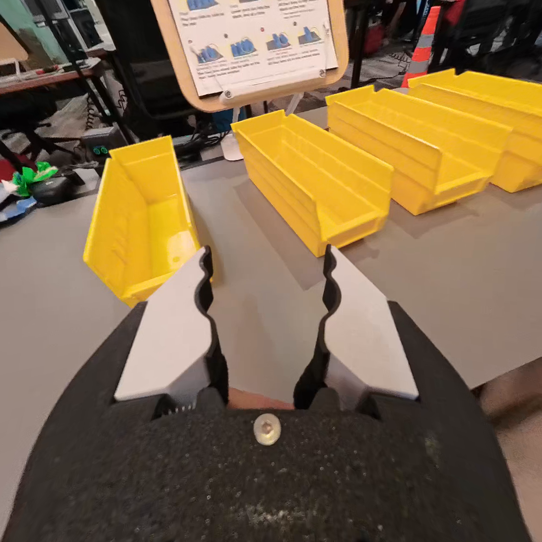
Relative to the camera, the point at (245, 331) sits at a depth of twenty-six centimetres.
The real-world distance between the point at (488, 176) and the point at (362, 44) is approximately two hundred ninety-five centimetres.
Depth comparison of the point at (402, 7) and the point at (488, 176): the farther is the point at (402, 7).
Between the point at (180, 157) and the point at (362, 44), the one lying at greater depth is the point at (362, 44).
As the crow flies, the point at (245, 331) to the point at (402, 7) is six hundred forty-three centimetres.
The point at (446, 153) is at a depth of thirty-five centimetres.
